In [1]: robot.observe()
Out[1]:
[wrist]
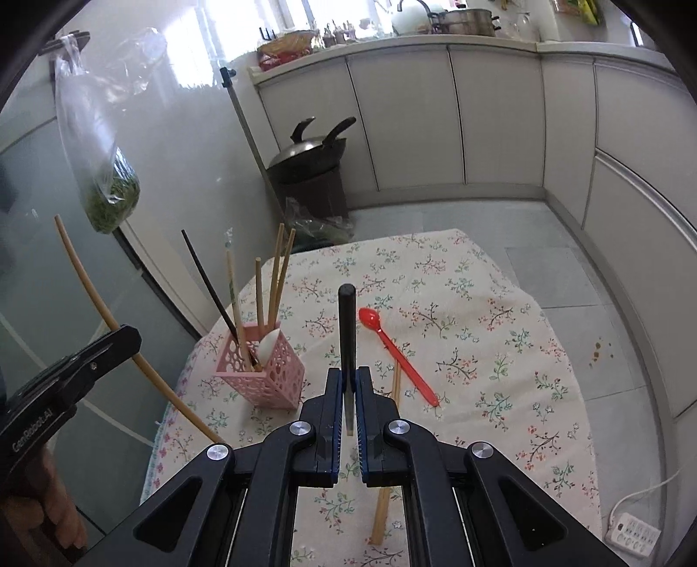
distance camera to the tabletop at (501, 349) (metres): 0.32
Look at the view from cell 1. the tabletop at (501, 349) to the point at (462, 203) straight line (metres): 0.98
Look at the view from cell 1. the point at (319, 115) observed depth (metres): 0.91
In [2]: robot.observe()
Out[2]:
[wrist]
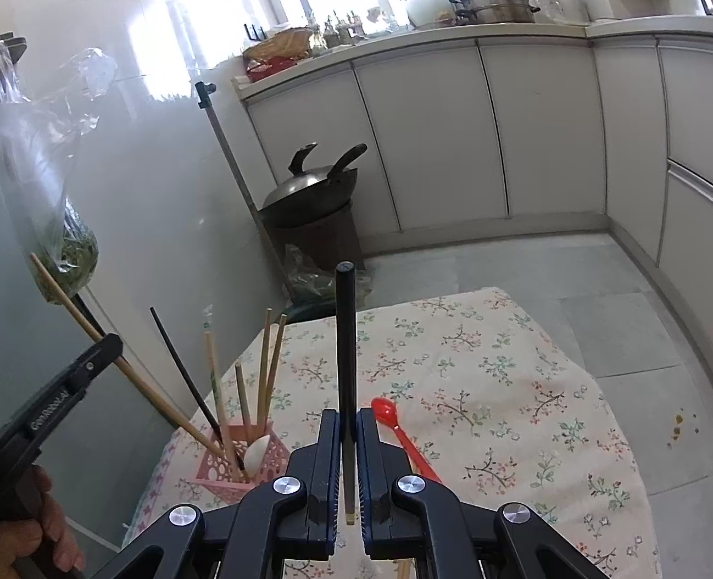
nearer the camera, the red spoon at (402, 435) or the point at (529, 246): red spoon at (402, 435)
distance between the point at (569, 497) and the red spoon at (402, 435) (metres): 0.20
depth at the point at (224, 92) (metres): 0.93
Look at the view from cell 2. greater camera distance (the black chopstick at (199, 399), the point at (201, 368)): point at (201, 368)
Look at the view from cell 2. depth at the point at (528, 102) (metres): 0.87
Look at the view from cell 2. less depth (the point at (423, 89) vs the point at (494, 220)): point at (423, 89)
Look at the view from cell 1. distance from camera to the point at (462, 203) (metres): 1.08
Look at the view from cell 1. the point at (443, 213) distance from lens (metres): 1.06
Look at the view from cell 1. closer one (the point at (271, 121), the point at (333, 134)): point at (333, 134)
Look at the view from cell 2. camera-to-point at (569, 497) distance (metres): 0.23
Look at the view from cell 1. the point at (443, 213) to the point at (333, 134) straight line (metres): 0.59
